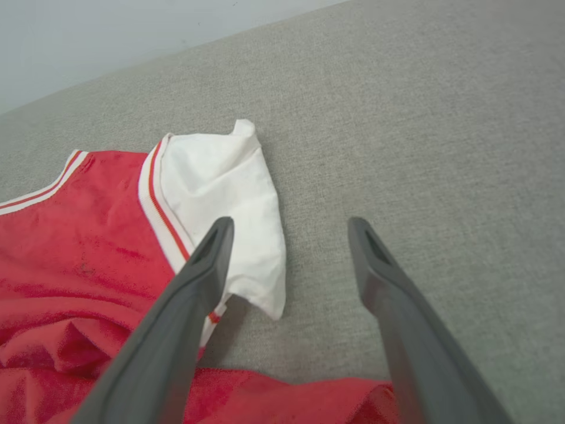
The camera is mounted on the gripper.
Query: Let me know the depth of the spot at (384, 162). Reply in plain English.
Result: 7.1 in or so.
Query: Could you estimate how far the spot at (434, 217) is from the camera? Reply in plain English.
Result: It's about 6.1 in away.
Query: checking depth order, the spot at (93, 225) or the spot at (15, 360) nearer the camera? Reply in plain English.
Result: The spot at (15, 360), by the look of it.
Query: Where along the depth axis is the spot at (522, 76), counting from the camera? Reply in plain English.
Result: It's about 7.7 in away.
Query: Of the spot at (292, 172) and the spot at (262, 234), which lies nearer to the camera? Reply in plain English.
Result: The spot at (262, 234), it seems.
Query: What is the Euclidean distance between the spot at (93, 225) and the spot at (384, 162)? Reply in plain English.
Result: Straight line: 8.1 in.
